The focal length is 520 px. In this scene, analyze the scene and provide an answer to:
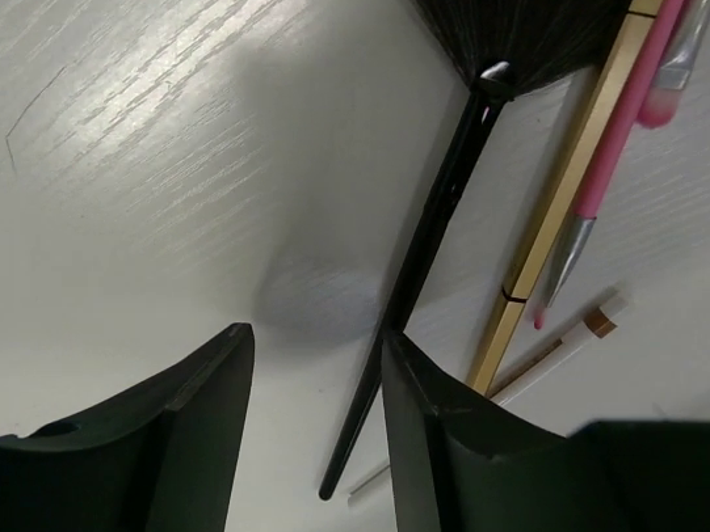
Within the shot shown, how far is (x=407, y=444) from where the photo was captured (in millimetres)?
91

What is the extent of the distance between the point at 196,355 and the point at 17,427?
4.64 inches

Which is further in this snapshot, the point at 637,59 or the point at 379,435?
the point at 379,435

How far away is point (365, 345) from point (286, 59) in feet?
0.286

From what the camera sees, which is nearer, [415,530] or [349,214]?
[415,530]

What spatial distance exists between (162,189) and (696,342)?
0.547 ft

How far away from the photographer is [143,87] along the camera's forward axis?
0.397ft

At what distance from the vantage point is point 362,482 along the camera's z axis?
200mm

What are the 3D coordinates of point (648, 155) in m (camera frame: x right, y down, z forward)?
(0.074, -0.028, 0.132)

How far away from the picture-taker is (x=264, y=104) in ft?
0.406

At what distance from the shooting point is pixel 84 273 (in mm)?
148

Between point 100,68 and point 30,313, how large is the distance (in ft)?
0.269

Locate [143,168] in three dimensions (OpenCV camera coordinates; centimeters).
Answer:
(-5.5, -2.5, 13.2)

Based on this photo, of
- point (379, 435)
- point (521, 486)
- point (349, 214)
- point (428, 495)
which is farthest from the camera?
point (379, 435)

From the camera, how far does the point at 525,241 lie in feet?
0.466

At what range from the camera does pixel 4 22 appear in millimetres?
113

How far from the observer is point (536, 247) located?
139 millimetres

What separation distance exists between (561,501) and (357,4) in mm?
107

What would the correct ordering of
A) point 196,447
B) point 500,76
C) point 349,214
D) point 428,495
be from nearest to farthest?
point 428,495 → point 196,447 → point 500,76 → point 349,214

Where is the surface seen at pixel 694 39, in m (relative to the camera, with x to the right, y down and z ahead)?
(0.074, -0.049, 0.116)

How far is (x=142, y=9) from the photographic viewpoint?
113 mm

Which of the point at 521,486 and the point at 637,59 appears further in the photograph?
the point at 637,59

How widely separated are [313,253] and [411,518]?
77 mm
